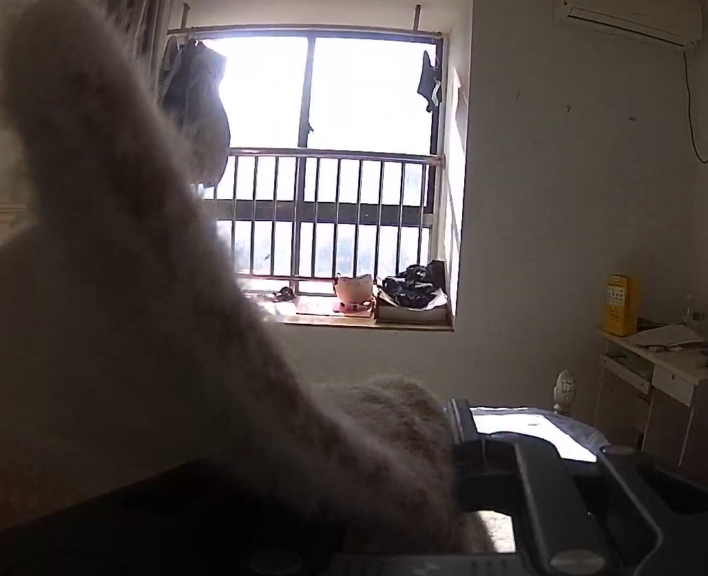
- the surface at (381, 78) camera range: 2.63 m
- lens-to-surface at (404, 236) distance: 2.79 m
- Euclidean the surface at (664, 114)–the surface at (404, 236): 1.50 m
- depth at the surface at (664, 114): 1.96 m
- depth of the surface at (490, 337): 2.15 m
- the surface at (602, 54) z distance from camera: 1.97 m
